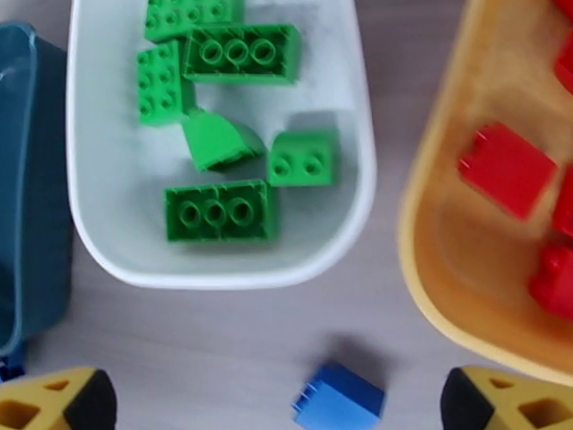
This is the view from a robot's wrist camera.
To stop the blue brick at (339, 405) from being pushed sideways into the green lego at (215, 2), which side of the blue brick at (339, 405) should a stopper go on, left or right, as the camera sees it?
Left
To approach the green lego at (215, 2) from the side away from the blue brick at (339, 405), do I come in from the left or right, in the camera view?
Left
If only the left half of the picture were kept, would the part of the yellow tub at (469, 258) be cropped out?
Yes
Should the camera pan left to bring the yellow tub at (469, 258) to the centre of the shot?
No
